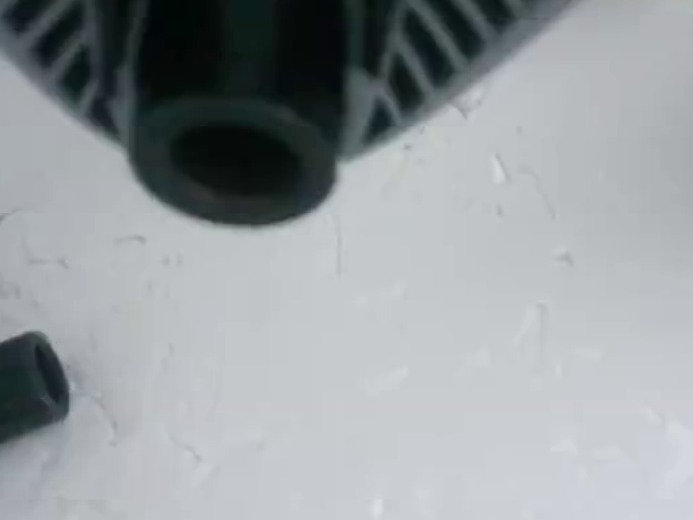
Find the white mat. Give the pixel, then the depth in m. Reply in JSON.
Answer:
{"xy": [517, 380], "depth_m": 0.273}

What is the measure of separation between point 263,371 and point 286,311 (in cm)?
2.8

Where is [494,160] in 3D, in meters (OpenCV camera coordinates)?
(0.062, -0.042, 0.256)

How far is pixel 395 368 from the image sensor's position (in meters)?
0.268

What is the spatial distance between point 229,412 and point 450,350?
0.323ft

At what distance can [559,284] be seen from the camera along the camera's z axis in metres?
0.267

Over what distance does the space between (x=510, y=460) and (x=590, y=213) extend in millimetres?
117

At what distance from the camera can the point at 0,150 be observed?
0.241 m

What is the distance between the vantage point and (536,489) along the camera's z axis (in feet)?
0.928

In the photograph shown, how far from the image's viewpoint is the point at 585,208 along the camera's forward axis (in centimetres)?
26.2

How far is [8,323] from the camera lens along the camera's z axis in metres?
0.253

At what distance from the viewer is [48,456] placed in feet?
0.865

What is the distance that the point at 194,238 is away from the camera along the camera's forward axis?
0.252 metres

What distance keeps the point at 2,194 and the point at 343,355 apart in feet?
0.487

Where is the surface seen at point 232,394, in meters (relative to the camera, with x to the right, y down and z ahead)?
(-0.048, 0.057, 0.265)

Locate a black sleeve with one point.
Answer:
[235, 162]
